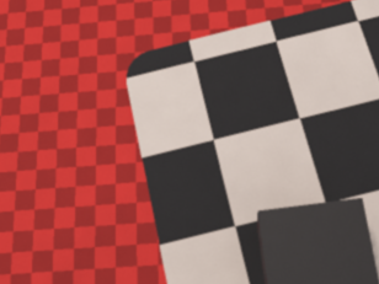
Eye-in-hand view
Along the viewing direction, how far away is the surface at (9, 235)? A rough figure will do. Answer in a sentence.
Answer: The depth of the surface at (9, 235) is 264 mm.
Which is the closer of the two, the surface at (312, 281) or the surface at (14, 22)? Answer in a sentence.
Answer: Depth-wise, of the surface at (312, 281) and the surface at (14, 22), the nearer is the surface at (312, 281).
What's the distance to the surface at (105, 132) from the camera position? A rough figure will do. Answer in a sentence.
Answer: The depth of the surface at (105, 132) is 275 mm.
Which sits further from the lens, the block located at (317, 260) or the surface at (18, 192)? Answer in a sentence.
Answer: Between the surface at (18, 192) and the block located at (317, 260), the one lying at greater depth is the surface at (18, 192).
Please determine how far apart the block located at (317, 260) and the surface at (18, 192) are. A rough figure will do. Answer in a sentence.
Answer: The straight-line distance between the block located at (317, 260) and the surface at (18, 192) is 158 mm.
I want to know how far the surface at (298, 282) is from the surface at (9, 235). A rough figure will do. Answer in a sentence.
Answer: Between the surface at (298, 282) and the surface at (9, 235), the distance is 150 mm.
